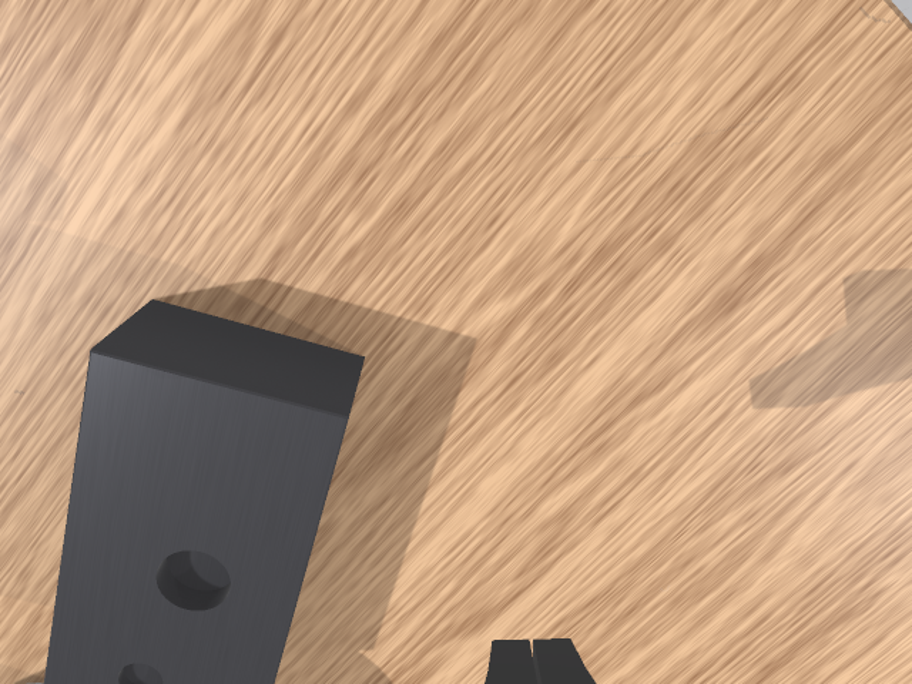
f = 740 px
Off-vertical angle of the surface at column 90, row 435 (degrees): 90°
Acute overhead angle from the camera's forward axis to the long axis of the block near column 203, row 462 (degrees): 19°
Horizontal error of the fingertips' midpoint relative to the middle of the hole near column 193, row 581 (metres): 0.082 meters
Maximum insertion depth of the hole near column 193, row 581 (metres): 0.008 meters
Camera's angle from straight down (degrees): 21°
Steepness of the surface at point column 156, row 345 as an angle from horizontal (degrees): 90°
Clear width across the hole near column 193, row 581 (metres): 0.019 meters
